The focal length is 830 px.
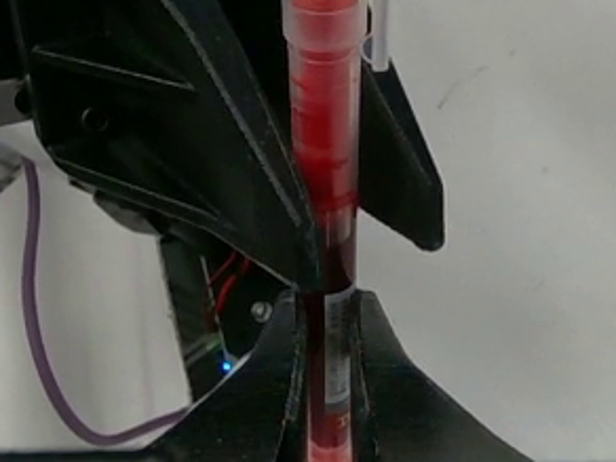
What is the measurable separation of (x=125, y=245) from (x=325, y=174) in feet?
1.889

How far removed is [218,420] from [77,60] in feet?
0.291

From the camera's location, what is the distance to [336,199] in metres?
0.122

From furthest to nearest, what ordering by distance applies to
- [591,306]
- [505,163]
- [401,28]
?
[401,28] > [505,163] > [591,306]

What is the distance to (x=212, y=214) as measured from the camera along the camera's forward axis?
0.455 ft

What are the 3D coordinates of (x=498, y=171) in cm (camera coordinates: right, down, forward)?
(11.3, -3.5, 48.4)

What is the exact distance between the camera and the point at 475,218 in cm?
48.0

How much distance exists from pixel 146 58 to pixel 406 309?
14.18 inches

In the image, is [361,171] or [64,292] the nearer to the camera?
[361,171]

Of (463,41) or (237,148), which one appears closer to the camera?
(237,148)

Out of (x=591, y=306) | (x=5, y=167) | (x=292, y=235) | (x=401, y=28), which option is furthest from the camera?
(x=5, y=167)

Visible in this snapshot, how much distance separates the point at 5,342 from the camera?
72.7cm

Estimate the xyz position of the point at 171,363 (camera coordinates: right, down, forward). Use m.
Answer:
(-0.094, 0.091, 0.584)

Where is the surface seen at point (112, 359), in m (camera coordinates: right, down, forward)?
(-0.144, 0.095, 0.626)

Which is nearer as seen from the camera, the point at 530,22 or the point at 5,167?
the point at 530,22

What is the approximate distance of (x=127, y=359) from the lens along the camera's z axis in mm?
616

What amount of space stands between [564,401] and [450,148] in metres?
0.178

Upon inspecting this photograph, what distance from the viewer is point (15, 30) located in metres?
0.156

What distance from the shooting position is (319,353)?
136 millimetres

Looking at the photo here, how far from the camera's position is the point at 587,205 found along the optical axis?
439 mm

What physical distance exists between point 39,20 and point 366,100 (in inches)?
2.47

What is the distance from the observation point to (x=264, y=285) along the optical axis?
0.548 metres

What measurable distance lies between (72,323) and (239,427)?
2.033 feet
